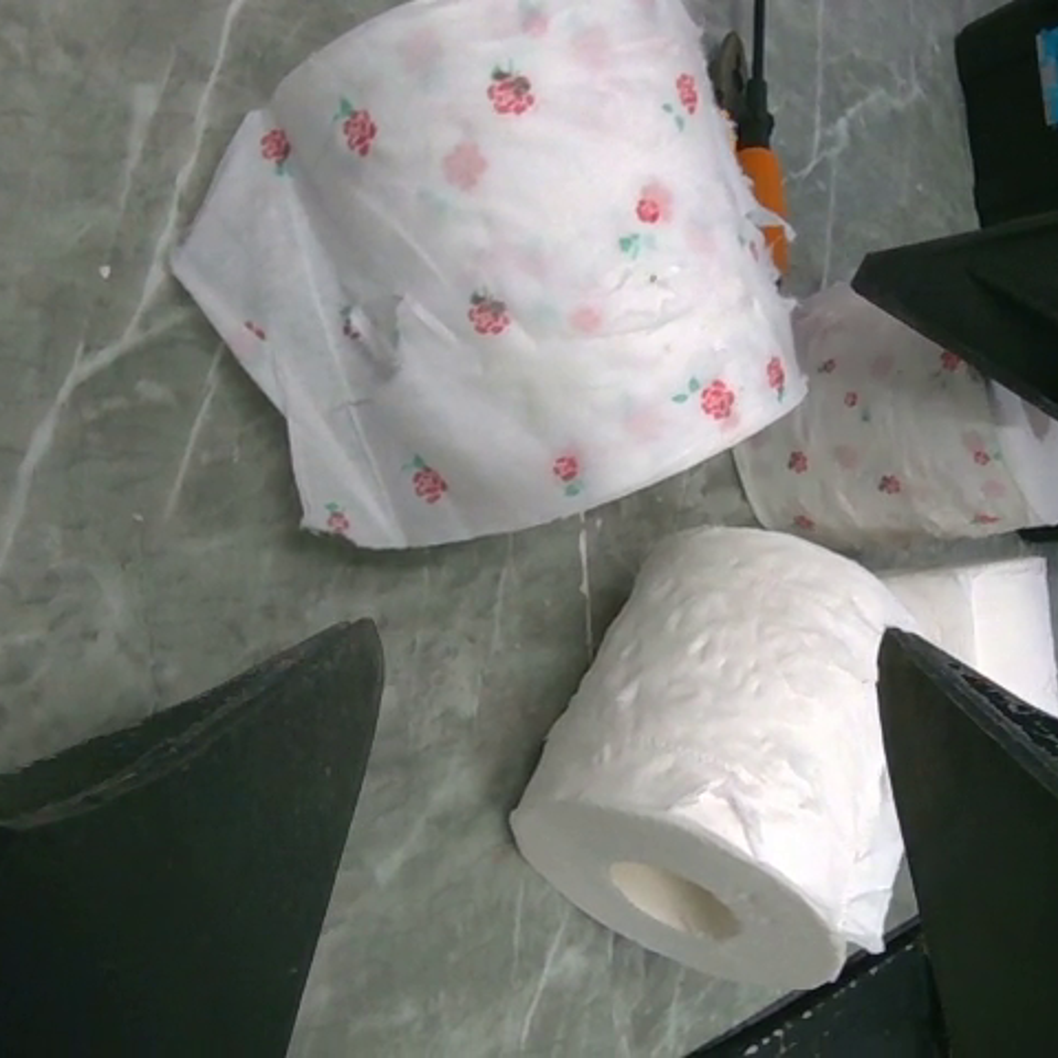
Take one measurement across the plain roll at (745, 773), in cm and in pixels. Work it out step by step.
Real span ~ 13.6 cm
Edge pixels: (662, 952), (846, 561)
Span in pixels = sqrt((846 - 662)**2 + (952 - 561)**2) = 432 px
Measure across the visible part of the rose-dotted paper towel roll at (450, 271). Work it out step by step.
Real span ~ 13.1 cm
Edge pixels: (230, 345), (740, 175)
Span in pixels = sqrt((740 - 230)**2 + (345 - 175)**2) = 538 px
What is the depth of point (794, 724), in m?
0.257
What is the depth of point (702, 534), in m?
0.306
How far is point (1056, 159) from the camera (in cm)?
64.9
